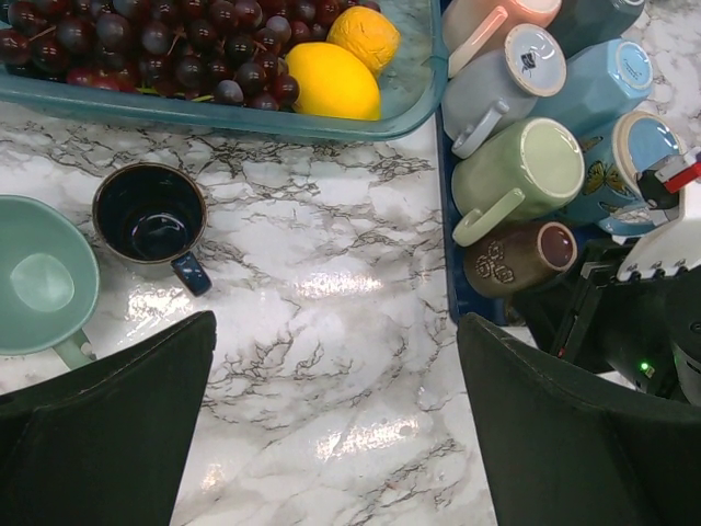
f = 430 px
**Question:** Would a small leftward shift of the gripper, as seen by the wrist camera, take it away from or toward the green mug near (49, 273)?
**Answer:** toward

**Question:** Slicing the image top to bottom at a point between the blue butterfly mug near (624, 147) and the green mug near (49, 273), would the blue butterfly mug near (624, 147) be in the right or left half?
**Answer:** right

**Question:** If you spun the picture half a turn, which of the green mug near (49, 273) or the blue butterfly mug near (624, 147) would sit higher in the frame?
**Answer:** the green mug

